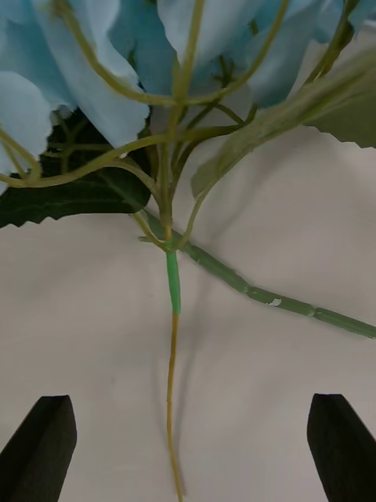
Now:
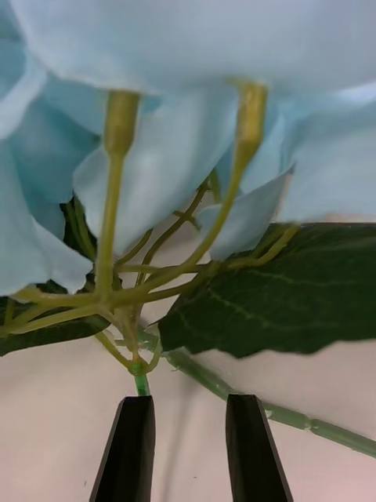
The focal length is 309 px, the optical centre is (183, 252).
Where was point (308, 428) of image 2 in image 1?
[311, 314]
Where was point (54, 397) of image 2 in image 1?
[82, 296]
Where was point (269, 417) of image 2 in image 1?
[277, 305]
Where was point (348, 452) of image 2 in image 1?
[344, 336]
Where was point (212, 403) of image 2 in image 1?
[227, 295]
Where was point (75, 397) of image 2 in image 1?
[102, 295]
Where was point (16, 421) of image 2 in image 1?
[46, 323]
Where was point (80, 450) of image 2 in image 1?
[105, 348]
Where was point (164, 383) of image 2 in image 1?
[185, 277]
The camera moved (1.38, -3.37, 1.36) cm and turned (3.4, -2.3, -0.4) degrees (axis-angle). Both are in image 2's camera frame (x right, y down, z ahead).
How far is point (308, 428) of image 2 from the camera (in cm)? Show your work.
Match in image 1: (311, 314)
Lens distortion: small
With the camera's turn undone = (311, 314) rotated by (-3.4, 2.3, 0.4) degrees = (327, 336)
Shift in y = 336 − 428 = -92 px
Pixels from centre = 336 − 252 = 84 px
Depth = (focal length × move down − pixels from centre × move ahead) / shift = (309 × (-3.37) − 84 × 1.36) / (-92) = (-1041.33 − 114.24) / (-92) = -1155.57 / (-92) = 12.6 cm
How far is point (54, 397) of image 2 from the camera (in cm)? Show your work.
Match in image 1: (82, 296)
Lens distortion: small
With the camera's turn undone = (82, 296) rotated by (-3.4, 2.3, 0.4) degrees = (94, 314)
Shift in y = 314 − 397 = -83 px
Pixels from centre = 314 − 252 = 62 px
Depth = (focal length × move down − pixels from centre × move ahead) / shift = (309 × (-3.37) − 62 × 1.36) / (-83) = (-1041.33 − 84.32) / (-83) = -1125.65 / (-83) = 13.6 cm
